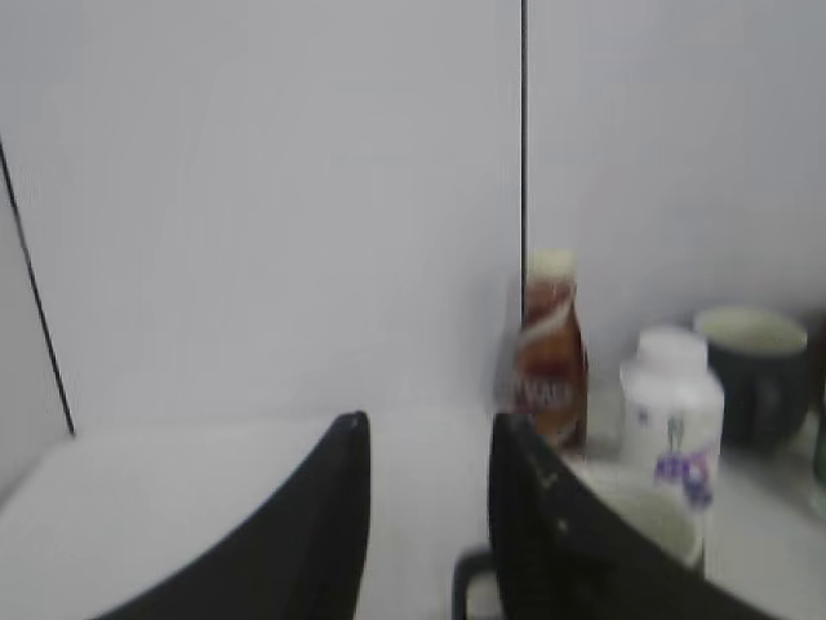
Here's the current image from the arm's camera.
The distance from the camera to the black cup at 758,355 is 450 millimetres.
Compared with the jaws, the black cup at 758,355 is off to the right.
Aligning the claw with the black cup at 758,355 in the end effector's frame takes 238 millimetres right and 130 millimetres down.
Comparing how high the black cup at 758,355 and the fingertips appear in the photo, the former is higher.
